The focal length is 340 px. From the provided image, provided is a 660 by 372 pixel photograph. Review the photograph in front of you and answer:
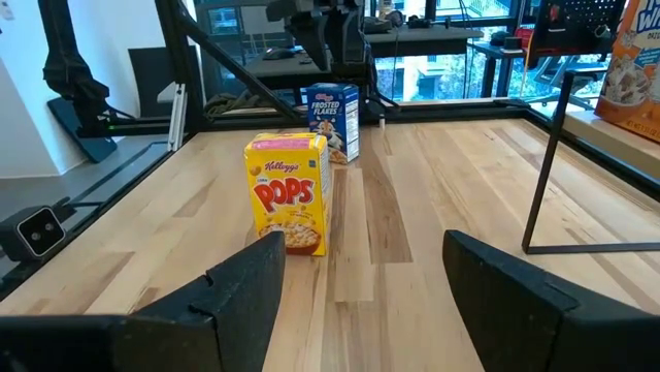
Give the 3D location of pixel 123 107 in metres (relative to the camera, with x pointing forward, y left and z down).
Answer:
(3.442, 2.217, -0.814)

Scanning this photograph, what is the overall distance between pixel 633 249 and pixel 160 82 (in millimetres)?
3964

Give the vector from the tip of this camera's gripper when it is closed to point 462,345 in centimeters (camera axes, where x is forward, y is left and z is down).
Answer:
(14.9, -8.7, 10.5)

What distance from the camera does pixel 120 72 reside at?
11.213ft

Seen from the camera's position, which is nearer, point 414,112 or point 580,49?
point 414,112

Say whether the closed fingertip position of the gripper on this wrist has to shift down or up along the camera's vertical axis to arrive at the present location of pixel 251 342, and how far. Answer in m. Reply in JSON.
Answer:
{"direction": "down", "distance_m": 0.017}

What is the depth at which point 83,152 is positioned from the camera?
2949mm

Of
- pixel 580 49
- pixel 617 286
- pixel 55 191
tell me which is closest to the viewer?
pixel 617 286

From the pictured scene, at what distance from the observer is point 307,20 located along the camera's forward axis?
1.465 ft

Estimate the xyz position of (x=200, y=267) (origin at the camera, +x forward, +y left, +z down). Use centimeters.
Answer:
(35.6, 14.5, 8.6)

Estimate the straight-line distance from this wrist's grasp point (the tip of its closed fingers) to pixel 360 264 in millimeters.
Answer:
247

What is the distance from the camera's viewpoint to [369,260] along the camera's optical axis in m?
0.350

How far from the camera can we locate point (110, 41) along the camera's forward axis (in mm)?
3305

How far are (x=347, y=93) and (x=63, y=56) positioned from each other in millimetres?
617

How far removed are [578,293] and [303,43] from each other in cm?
47.8

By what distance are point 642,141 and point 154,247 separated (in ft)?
1.508

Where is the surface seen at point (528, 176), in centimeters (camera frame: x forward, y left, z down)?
(49.4, -28.5, -1.5)

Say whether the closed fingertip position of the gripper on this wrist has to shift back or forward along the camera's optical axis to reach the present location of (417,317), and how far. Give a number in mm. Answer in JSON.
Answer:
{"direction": "forward", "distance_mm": 175}

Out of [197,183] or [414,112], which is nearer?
[197,183]

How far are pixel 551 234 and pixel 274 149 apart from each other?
316mm

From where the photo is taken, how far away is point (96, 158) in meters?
2.991

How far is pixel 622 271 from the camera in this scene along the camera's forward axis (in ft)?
1.041

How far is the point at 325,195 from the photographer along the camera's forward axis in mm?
343

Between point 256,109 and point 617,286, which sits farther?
point 256,109

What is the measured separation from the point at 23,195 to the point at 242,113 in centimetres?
272.2

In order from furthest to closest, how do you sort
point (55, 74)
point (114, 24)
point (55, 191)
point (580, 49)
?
point (114, 24) > point (55, 191) > point (580, 49) > point (55, 74)

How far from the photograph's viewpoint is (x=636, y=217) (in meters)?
0.389
